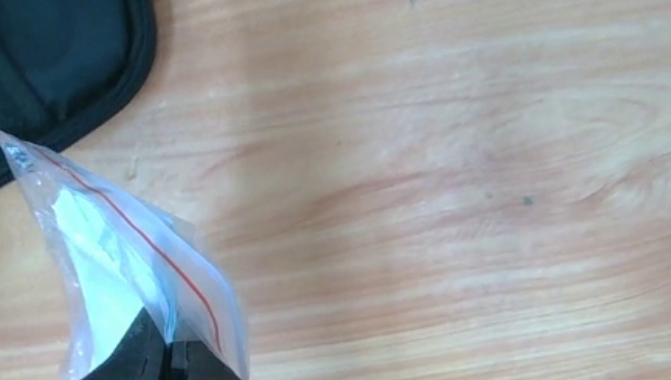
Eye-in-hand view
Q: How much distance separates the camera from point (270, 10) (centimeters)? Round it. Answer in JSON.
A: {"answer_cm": 25}
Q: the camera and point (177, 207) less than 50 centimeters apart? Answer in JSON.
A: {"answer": true}
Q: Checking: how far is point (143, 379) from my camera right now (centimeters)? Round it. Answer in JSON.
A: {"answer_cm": 9}
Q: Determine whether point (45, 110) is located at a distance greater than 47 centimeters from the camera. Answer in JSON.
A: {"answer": false}
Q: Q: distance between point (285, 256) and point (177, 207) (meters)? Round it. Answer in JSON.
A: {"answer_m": 0.05}
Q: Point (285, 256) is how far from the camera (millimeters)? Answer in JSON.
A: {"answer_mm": 261}
